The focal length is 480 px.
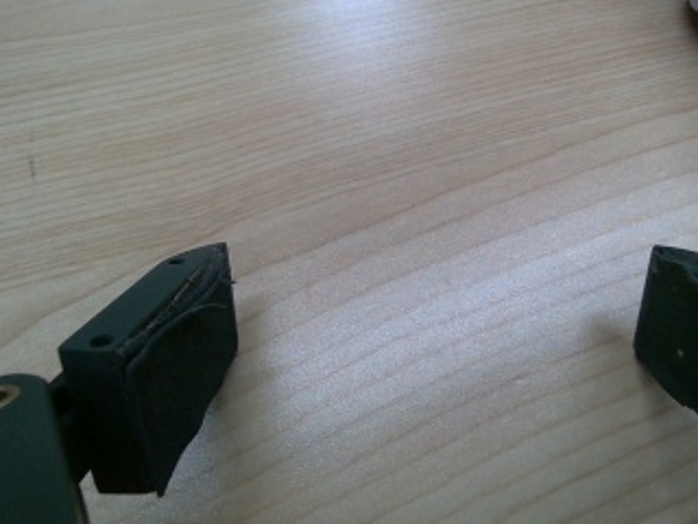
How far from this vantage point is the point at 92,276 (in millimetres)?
113

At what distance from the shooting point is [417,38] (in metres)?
0.14

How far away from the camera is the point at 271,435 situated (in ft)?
0.31

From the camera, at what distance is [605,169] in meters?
0.11

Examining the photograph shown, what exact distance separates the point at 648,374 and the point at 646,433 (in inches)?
0.47

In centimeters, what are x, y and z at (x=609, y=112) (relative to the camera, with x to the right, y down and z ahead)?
(7.0, -4.0, 12.1)

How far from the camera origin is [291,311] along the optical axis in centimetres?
10.5

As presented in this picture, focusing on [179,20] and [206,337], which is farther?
[179,20]

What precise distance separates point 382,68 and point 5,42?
0.374ft

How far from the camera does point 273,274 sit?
0.358 feet

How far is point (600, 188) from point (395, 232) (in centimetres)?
5.2

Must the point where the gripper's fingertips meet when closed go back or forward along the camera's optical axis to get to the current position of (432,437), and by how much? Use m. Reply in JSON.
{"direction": "back", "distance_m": 0.022}

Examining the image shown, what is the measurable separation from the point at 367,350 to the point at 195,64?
9.9 cm

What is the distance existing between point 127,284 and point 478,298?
0.08 metres

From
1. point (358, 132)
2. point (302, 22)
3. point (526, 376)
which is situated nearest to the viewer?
point (526, 376)

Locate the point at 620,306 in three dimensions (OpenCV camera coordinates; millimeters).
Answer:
(59, 10, 98)

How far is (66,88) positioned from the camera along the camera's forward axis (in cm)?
14.0

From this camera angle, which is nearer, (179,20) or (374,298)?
(374,298)

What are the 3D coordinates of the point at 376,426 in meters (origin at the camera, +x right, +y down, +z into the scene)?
(0.006, 0.032, 0.093)

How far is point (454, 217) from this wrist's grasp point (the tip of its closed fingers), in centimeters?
1.9

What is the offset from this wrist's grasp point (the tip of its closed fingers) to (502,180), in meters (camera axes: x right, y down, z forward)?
(0.019, -0.028, 0.003)

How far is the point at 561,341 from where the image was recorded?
0.10 meters

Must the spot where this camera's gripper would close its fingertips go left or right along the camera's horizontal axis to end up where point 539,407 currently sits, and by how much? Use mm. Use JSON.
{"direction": "right", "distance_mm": 19}

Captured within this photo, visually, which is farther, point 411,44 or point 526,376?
point 411,44

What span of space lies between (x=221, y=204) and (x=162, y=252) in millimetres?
18

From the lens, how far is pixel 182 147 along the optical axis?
127 mm

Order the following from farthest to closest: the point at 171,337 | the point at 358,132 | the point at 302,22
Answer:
the point at 302,22 > the point at 358,132 > the point at 171,337
